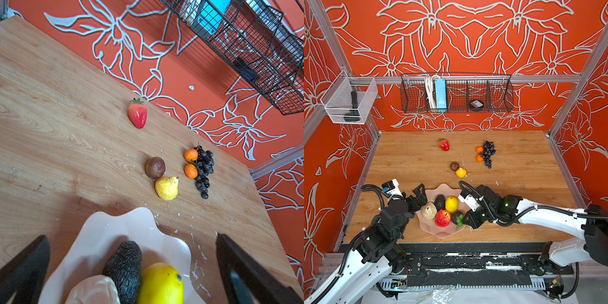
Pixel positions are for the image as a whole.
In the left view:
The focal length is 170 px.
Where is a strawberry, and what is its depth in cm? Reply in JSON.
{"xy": [138, 116], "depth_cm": 51.2}
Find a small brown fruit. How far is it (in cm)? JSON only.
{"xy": [155, 167], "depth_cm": 42.1}
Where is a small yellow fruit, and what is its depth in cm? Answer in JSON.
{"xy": [167, 188], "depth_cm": 40.4}
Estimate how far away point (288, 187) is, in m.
0.757
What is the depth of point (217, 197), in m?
0.572
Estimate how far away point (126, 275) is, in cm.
23.1
